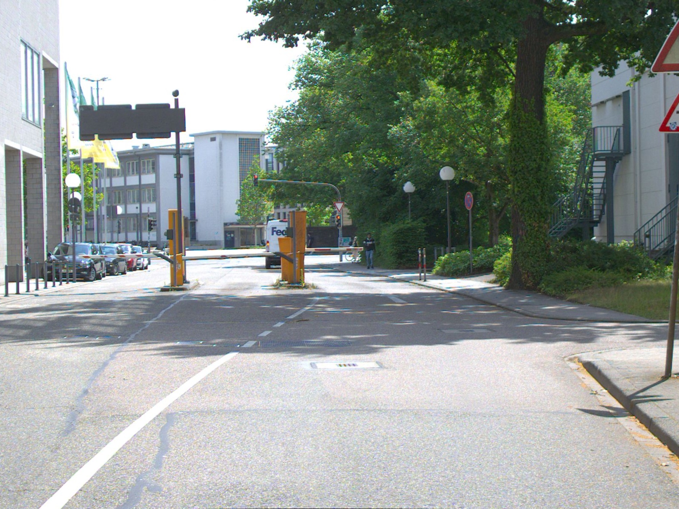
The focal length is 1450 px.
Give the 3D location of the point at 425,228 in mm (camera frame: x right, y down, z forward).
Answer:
(3885, -1171, 65514)

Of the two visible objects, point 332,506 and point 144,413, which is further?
point 144,413

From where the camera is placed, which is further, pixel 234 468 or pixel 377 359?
pixel 377 359

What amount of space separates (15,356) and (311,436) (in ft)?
29.3

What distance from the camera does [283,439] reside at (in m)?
10.8

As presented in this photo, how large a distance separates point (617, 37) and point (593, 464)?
29.5m

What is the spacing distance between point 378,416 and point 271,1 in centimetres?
2273

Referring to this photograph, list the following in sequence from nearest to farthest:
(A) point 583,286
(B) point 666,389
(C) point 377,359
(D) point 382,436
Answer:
(D) point 382,436
(B) point 666,389
(C) point 377,359
(A) point 583,286

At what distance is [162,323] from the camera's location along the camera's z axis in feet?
81.4

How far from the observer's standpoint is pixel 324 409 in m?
12.6

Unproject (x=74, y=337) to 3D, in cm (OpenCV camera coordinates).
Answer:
(-412, 128, 2252)

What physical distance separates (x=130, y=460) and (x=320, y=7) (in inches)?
804

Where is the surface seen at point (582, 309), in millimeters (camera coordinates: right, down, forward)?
(4574, 1024, 27407)

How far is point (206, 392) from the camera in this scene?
13922 mm

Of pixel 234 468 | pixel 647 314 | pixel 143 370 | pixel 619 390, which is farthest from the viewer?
pixel 647 314

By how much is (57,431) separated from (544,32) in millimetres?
24676

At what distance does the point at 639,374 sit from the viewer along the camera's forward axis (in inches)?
574

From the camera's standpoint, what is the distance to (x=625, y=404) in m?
13.0

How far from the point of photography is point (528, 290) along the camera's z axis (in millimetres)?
34277

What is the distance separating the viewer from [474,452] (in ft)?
33.1

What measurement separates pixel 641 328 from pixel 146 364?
29.6ft

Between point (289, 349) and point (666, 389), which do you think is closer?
point (666, 389)

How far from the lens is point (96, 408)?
1262cm
